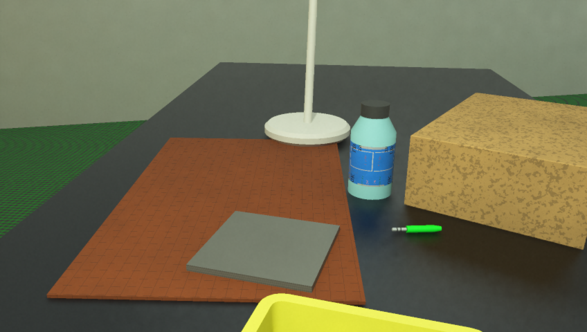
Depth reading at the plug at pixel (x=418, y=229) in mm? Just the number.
492

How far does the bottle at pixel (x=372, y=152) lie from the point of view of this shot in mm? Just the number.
546

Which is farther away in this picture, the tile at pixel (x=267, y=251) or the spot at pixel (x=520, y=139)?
spot at pixel (x=520, y=139)

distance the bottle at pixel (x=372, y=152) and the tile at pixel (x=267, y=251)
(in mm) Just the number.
169

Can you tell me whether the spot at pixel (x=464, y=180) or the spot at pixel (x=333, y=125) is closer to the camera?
spot at pixel (x=464, y=180)

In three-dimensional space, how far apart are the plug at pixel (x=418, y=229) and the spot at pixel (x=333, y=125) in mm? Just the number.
292

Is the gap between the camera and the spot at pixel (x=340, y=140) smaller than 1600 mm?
yep

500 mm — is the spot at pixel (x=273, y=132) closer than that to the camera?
nope

